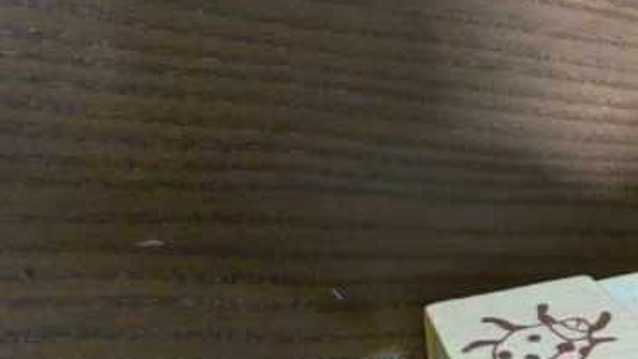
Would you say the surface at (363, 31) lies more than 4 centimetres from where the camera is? yes
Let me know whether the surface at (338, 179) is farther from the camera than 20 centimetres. no
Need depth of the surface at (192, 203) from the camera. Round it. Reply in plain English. That's 10 centimetres.
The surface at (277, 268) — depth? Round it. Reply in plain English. I'd estimate 10 centimetres.
